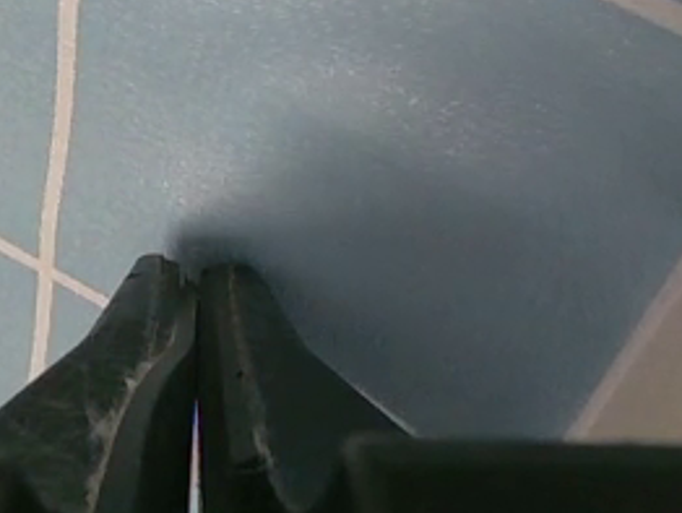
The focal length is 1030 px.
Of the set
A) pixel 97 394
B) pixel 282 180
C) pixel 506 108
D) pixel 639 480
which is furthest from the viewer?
pixel 282 180

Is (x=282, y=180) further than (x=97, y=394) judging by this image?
Yes

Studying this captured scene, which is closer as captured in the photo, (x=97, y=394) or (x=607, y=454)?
(x=607, y=454)

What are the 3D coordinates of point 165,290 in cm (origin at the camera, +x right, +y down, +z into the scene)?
(-2.2, 0.4, 12.5)

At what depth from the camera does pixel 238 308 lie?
4.65 inches

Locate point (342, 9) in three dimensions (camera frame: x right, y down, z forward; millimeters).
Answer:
(0, -29, 122)

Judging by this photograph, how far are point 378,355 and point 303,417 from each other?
61 millimetres

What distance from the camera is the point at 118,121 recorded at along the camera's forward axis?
0.487 feet

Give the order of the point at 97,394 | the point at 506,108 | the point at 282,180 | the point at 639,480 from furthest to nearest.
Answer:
the point at 282,180 > the point at 506,108 > the point at 97,394 > the point at 639,480

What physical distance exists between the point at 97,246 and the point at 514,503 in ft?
0.456

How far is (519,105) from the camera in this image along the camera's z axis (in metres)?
0.120

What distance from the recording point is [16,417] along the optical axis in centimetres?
8.6

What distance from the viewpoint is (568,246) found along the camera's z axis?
5.07 inches

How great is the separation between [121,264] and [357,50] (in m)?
0.062

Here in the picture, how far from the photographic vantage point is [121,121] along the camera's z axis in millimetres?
148

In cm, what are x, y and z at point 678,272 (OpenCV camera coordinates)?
(3.8, 0.2, 12.4)

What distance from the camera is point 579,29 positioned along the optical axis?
11.2 centimetres

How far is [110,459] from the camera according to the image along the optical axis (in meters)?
0.077

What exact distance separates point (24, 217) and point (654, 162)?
0.337 feet

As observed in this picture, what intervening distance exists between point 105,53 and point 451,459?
11.7 centimetres

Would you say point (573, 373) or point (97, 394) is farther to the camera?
point (573, 373)

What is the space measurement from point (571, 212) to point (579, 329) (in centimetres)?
1.7

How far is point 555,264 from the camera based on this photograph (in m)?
0.131
